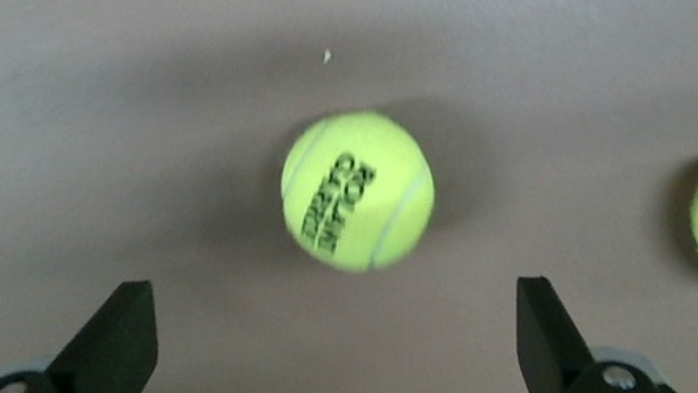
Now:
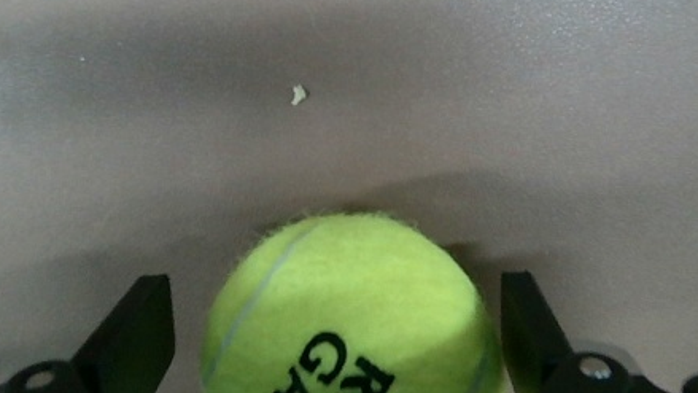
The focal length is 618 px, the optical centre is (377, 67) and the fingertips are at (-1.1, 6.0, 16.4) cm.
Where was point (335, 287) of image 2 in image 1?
[350, 142]
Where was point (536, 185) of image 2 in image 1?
[466, 107]
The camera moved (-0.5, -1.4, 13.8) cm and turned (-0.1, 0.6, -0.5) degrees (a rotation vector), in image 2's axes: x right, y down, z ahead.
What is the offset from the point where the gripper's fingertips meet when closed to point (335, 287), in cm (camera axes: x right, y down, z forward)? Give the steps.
Same point in image 1: (350, 142)
Lens distortion: small
Corrected for the turn = (350, 142) rotated by (0.1, -0.6, 0.5) degrees = (343, 141)
Disparity in y = 141 - 287 = -146 px
Pixels from centre = 141 - 67 = 74 px
Depth = (focal length · move down - pixels from centre · move ahead) / disparity = (618 · (-1.4) - 74 · 13.8) / (-146) = (-865.2 - 1021.2) / (-146) = -1886.4 / (-146) = 12.9 cm
Right of the camera = (x - centre x) · depth / focal length = (335 - 377) · 12.9 / 618 = -0.9 cm
Down from the camera = (y - centre y) · depth / focal length = (287 - 67) · 12.9 / 618 = 4.6 cm
Offset = (right, down, depth) - fingertips = (-0.9, 4.6, 12.9) - (-1.1, 6.0, 16.4) = (0.2, -1.4, -3.5) cm
Would closing now pinch that exact spot? maybe
